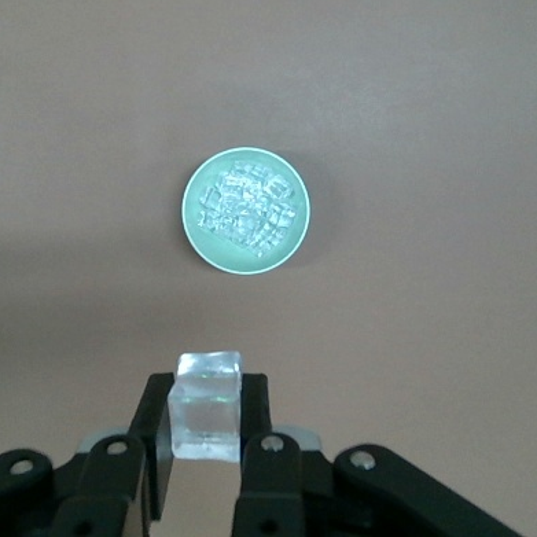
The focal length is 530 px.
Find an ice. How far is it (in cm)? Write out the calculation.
Pixel: (206, 392)
Edges: (205, 353), (205, 458)
Apparent size = 458 - 353 = 105 px
Real size: about 2.9 cm
Distance = focal length * real size / apparent size = 530 * 2.9 / 105 = 14.6 cm
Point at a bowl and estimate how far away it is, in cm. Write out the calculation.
Pixel: (236, 258)
Edges: (181, 210), (309, 210)
Apparent size = 309 - 181 = 128 px
Real size: about 13.8 cm
Distance = focal length * real size / apparent size = 530 * 13.8 / 128 = 57.1 cm
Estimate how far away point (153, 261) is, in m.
0.62
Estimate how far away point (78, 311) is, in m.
0.62
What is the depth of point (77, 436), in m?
0.64
